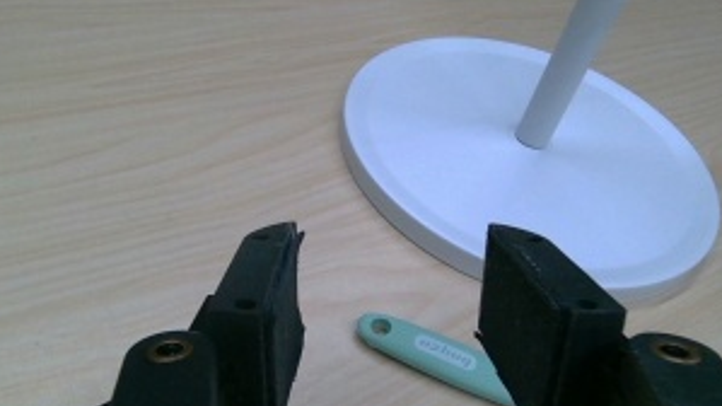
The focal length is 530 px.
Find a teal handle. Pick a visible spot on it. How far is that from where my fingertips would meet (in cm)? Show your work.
Where the fingertips would meet: at (404, 277), depth ≈ 11.2 cm
Teal handle: at (418, 346), depth ≈ 19.7 cm
Ahead = object depth − fingertip depth = 19.7 − 11.2 = 8.5 cm
Right of the fingertips ≈ 1.3 cm
Down from the fingertips ≈ 2.7 cm
Distance = √(ahead² + right² + down²) = √(8.5² + 1.3² + 2.7²) = 9.0 cm
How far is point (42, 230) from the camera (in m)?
0.212
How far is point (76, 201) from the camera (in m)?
0.225
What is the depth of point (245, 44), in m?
0.325
